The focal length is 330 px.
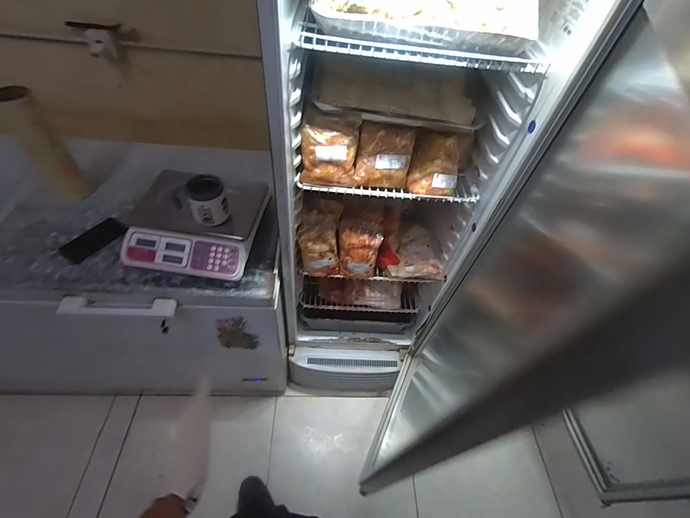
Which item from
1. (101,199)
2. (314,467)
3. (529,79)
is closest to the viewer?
(529,79)

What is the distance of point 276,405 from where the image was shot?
155.2 centimetres

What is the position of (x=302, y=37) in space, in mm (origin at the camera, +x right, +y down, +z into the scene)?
(-72, -372, 559)

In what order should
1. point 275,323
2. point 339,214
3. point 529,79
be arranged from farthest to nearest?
point 275,323, point 339,214, point 529,79

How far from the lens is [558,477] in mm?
1442

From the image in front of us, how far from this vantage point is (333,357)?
1.442 m

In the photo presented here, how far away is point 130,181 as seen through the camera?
1.093 meters

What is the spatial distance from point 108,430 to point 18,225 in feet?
2.370

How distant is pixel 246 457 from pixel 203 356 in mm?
580

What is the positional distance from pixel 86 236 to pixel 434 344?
48.73 inches

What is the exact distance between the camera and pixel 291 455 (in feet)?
4.873

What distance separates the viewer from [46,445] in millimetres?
1039

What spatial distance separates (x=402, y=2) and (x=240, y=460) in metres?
1.682

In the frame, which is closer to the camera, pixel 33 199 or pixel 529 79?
pixel 529 79

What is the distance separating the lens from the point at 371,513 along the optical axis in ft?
4.379

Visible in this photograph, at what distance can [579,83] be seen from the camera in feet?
1.705

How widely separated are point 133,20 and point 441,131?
1.135 meters

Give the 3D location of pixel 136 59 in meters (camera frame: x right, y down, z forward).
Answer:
(-0.766, -0.732, 1.218)

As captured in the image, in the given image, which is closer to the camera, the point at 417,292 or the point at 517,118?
the point at 517,118

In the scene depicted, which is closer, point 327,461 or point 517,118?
point 517,118

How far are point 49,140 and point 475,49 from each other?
1231 mm

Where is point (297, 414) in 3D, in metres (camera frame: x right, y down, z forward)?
(-0.219, 0.723, 1.542)

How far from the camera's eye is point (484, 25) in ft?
1.747
